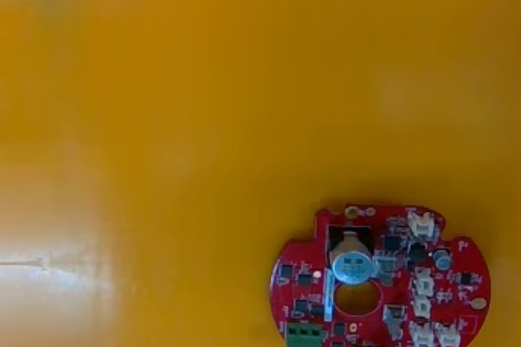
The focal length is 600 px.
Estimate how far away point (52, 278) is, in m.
0.253
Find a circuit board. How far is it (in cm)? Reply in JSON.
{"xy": [385, 296], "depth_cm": 24.6}
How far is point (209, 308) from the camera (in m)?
0.260
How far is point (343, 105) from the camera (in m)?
0.228
